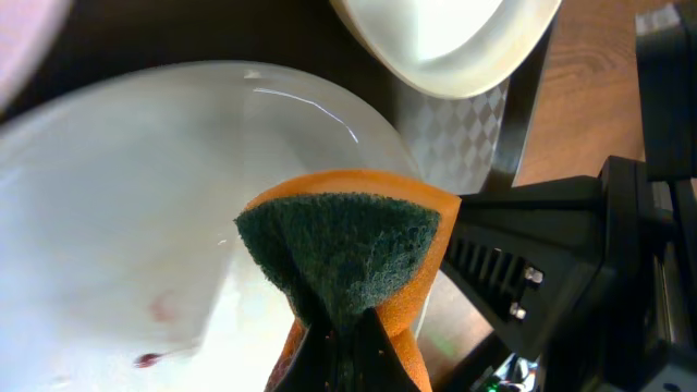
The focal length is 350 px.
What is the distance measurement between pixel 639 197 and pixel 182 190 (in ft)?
0.522

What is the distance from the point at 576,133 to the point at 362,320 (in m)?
0.355

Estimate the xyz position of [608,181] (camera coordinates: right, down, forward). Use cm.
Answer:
(9.8, -0.6, 13.2)

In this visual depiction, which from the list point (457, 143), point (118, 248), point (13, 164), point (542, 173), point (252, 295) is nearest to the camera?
point (13, 164)

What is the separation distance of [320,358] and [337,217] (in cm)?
3.0

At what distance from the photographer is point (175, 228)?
12.1 cm

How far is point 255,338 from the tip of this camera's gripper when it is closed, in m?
0.083

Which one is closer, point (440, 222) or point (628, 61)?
point (440, 222)

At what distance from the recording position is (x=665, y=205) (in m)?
0.122

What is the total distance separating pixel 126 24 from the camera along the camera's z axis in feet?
0.307

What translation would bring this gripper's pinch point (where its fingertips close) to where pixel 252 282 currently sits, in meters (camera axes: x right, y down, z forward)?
(-0.040, 0.003, 0.054)

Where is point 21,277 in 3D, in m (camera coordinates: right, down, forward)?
(-0.087, 0.021, 0.093)

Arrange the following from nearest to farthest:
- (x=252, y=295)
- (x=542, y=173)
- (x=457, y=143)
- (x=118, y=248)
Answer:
(x=118, y=248) → (x=252, y=295) → (x=457, y=143) → (x=542, y=173)

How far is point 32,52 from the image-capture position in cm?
8.4

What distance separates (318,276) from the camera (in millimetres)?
82

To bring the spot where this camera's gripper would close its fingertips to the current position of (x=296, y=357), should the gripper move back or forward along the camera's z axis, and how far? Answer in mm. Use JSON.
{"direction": "back", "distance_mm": 31}

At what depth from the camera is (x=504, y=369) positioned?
1.331 ft

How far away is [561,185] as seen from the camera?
142 mm

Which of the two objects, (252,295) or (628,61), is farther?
(628,61)

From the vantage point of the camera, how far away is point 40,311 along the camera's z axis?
0.100 m

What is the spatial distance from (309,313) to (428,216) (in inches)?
1.44

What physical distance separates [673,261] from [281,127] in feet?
0.442

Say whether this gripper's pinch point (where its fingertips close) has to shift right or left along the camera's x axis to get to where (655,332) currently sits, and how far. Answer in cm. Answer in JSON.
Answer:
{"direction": "right", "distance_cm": 8.1}

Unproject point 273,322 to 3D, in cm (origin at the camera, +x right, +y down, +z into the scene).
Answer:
(-3.5, 5.8, 16.4)

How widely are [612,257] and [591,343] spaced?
34mm

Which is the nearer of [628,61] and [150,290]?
[150,290]

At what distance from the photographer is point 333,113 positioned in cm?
14.3
